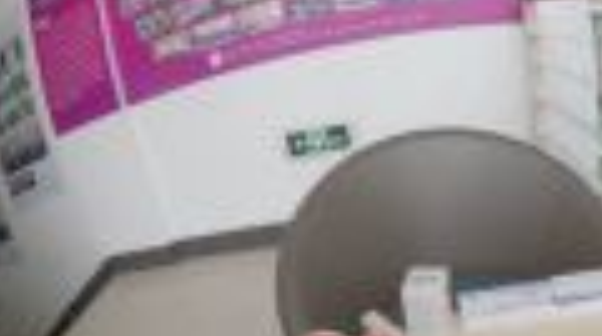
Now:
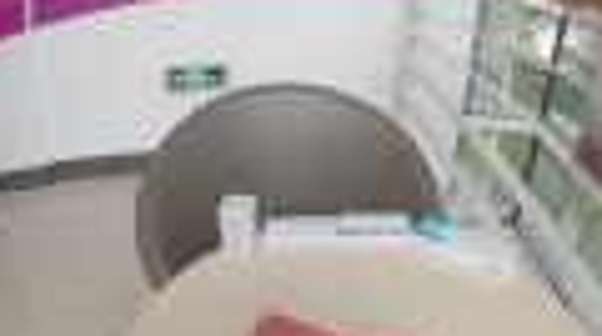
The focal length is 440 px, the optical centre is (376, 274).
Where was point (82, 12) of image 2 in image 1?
[181, 85]
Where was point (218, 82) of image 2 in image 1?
[342, 142]
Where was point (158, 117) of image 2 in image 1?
[284, 185]
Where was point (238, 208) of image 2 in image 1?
[427, 285]
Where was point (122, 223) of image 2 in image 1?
[261, 298]
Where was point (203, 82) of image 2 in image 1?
[326, 144]
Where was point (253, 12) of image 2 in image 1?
[365, 64]
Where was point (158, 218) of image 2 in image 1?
[305, 296]
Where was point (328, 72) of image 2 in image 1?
[456, 117]
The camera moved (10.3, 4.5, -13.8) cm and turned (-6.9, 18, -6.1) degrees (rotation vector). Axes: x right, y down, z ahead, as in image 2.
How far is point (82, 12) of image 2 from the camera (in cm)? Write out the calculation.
Same point in image 1: (181, 85)
Lens distortion: too large to triangulate
Estimated depth ≈ 166.5 cm
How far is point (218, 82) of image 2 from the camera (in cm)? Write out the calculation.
Same point in image 1: (342, 142)
Lens distortion: too large to triangulate
Estimated depth ≈ 214.8 cm
